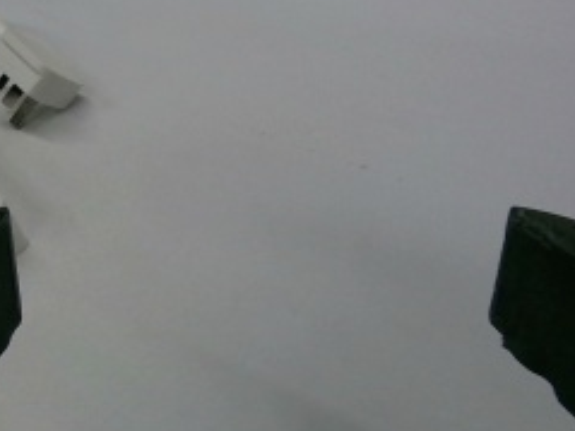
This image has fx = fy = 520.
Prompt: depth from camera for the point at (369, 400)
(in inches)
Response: Looks like 6.0 inches.

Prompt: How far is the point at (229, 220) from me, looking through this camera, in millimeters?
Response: Maybe 197 millimeters.

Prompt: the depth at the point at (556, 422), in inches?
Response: About 5.9 inches from the camera.

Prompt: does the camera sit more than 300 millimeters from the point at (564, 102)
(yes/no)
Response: no

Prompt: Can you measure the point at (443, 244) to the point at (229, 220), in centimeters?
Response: Around 7.6 centimeters.

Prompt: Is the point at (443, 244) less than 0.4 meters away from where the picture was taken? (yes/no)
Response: yes

